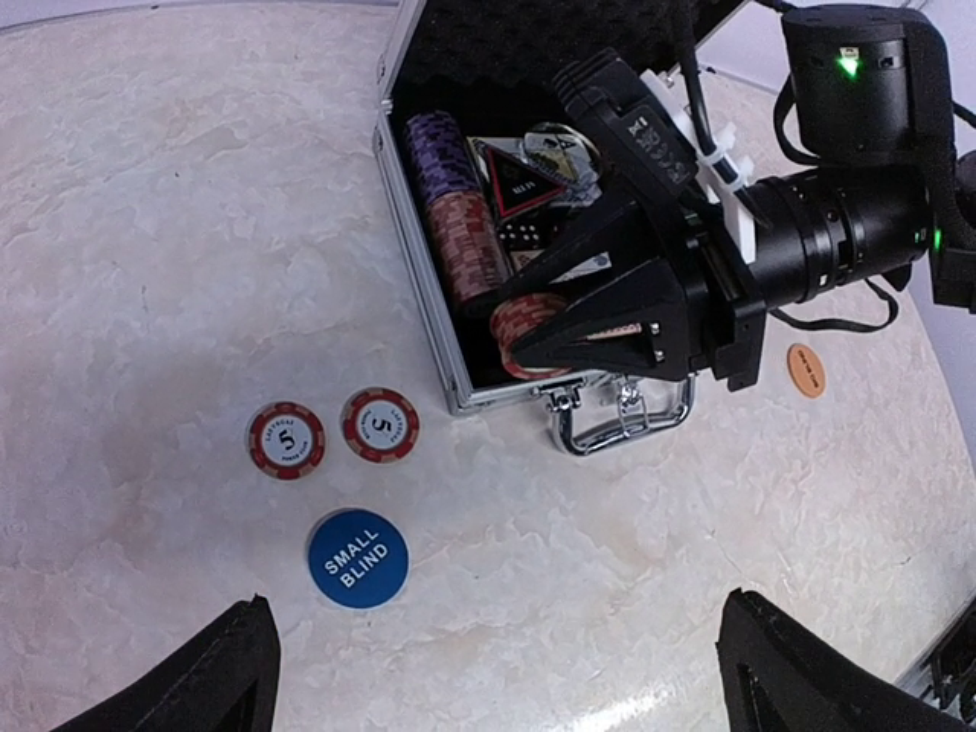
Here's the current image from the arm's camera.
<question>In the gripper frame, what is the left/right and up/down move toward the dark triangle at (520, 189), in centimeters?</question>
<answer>2.0 centimeters to the right / 4.3 centimeters up.</answer>
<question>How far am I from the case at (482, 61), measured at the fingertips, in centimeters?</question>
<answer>34.1 centimeters.</answer>
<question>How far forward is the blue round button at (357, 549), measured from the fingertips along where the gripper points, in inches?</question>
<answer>4.7 inches.</answer>
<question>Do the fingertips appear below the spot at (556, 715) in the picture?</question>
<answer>Nope.</answer>
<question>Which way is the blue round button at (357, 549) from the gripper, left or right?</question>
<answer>Left.</answer>
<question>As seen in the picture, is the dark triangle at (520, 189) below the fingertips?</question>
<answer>Nope.</answer>
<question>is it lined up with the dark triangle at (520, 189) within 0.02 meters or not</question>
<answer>Nope.</answer>
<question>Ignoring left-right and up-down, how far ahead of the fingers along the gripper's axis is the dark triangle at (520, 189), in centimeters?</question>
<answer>28.0 centimeters.</answer>
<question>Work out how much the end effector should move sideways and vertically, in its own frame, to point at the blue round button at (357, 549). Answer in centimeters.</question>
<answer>6.5 centimeters to the left / 10.1 centimeters down.</answer>
